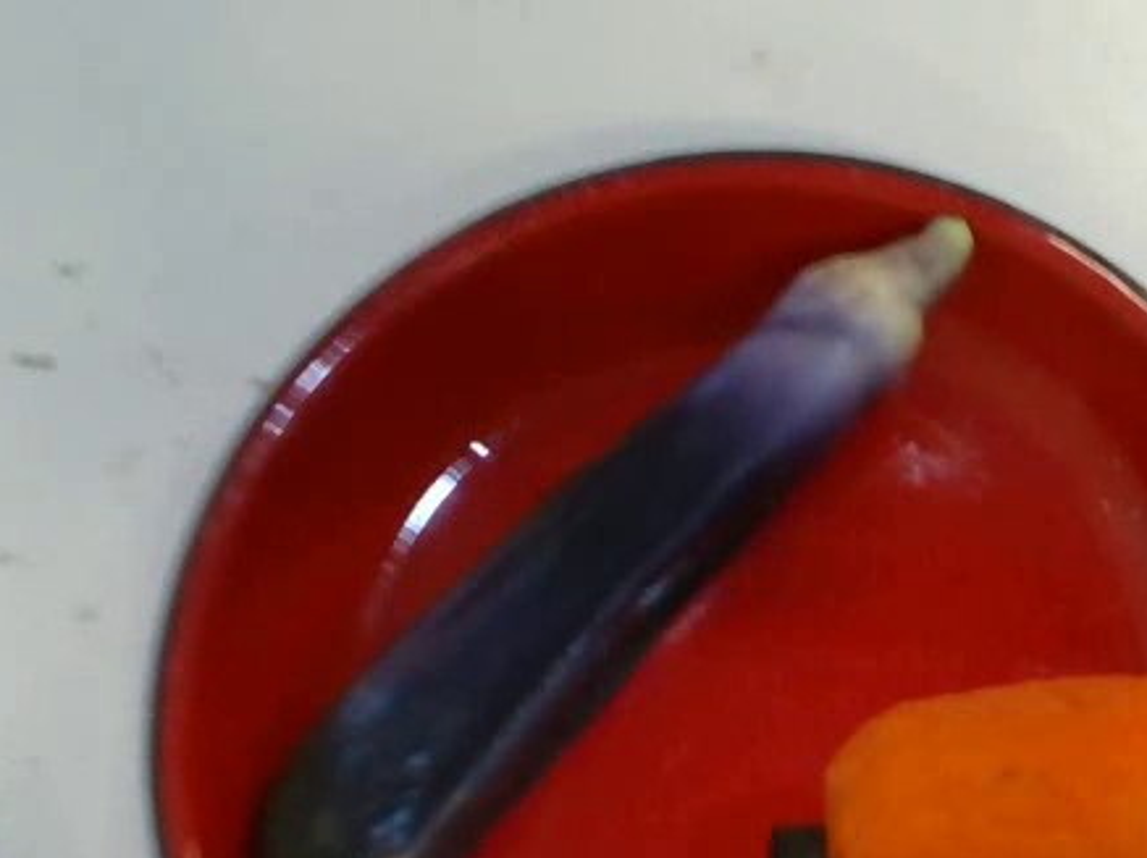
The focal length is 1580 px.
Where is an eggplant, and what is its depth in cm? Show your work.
Position in the image: (381, 801)
Opposite edges: (545, 501), (671, 612)
Size in pixels = sqrt((671 - 545)^2 + (612 - 501)^2) = 168 px
True size: about 3.5 cm
Depth = focal length * true size / size in pixels = 1580 * 3.5 / 168 = 32.9 cm
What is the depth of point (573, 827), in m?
0.350
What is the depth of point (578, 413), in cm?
36.8
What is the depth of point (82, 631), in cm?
36.6
